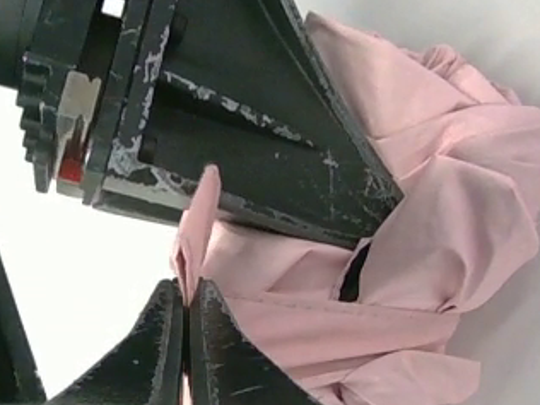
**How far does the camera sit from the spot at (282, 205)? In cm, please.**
16.8 cm

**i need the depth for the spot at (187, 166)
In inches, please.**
6.4 in

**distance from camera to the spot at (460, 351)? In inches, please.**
8.1 in

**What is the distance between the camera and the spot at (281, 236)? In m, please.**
0.174 m

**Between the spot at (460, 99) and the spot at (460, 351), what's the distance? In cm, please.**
7.4 cm

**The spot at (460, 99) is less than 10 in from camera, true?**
yes

